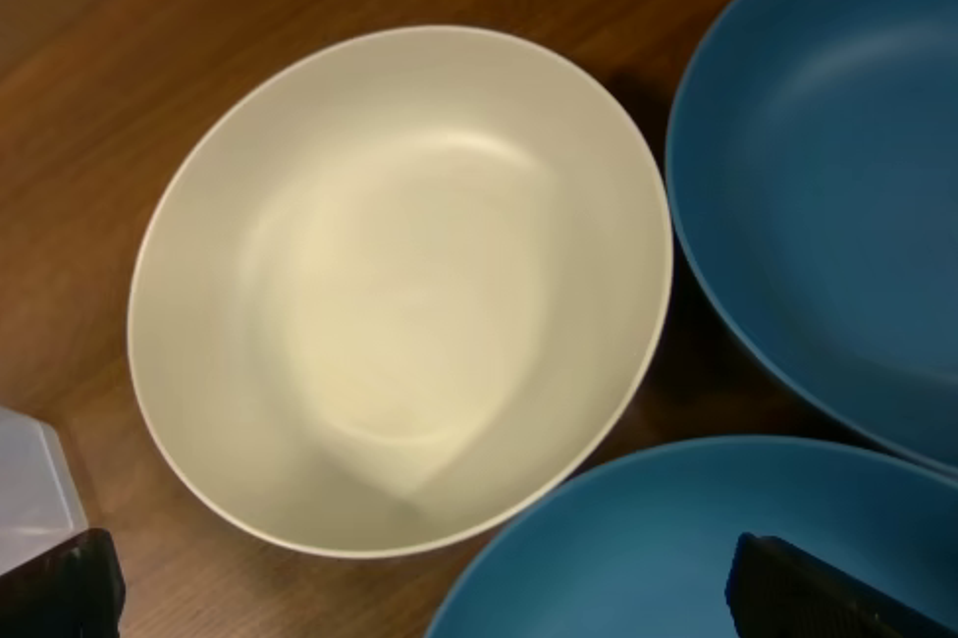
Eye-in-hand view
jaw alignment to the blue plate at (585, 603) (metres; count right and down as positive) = 0.046, 0.096
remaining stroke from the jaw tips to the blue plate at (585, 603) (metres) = 0.079
